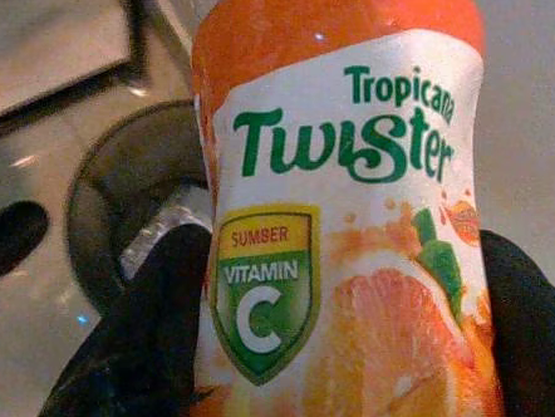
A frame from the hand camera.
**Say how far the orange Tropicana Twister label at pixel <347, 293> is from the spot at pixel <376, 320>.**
Roughly 0.5 centimeters in a straight line.

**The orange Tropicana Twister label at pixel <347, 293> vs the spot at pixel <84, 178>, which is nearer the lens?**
Pretty sure it's the orange Tropicana Twister label at pixel <347, 293>.

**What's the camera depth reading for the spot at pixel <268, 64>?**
Its depth is about 7.4 centimeters.

